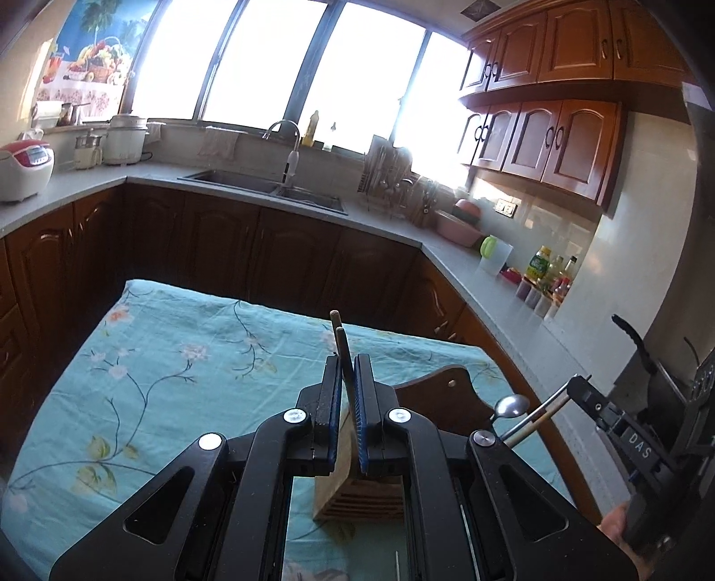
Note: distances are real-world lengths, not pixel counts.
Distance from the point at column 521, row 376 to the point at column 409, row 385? 483 mm
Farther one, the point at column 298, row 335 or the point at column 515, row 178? The point at column 515, row 178
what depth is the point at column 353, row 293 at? 1279 mm
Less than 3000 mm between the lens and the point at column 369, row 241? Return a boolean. True
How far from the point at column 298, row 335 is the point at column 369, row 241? 787 mm
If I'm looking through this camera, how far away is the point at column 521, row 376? 507 mm
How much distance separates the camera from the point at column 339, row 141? 1554 mm
